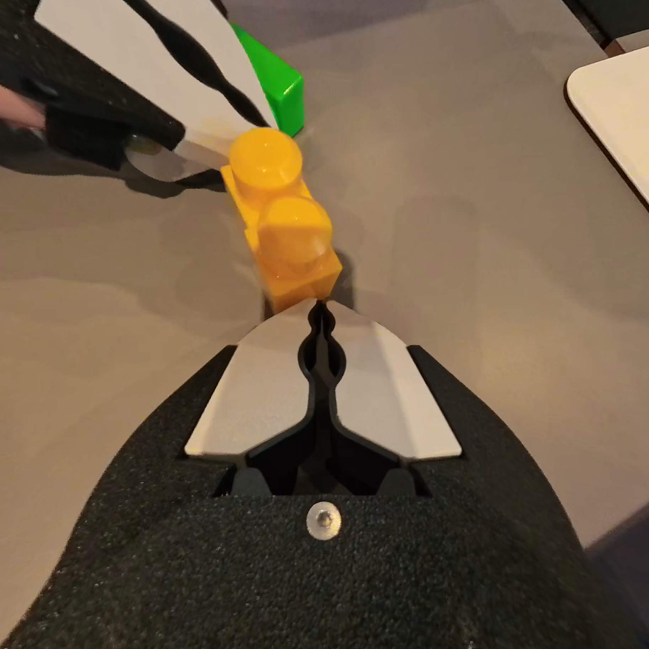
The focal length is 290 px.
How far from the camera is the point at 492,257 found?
0.577 ft

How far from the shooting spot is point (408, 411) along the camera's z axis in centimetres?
7.3

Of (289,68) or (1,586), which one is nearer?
(1,586)

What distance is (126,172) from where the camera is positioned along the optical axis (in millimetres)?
158

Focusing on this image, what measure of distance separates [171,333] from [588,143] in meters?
0.309

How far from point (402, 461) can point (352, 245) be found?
129mm

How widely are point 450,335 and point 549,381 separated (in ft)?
0.200

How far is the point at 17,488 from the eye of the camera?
11.9 cm

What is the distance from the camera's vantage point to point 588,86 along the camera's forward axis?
8.57 inches

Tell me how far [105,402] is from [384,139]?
8.53 inches

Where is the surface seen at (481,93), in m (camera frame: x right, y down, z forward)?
(0.114, -0.168, 0.207)

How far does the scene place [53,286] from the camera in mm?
140

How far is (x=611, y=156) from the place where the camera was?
0.209m

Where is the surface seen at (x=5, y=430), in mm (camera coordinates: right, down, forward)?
(-137, 45, 123)

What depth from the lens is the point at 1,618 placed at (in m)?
0.109

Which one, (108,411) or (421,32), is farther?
(421,32)

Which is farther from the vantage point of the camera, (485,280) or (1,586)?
(485,280)
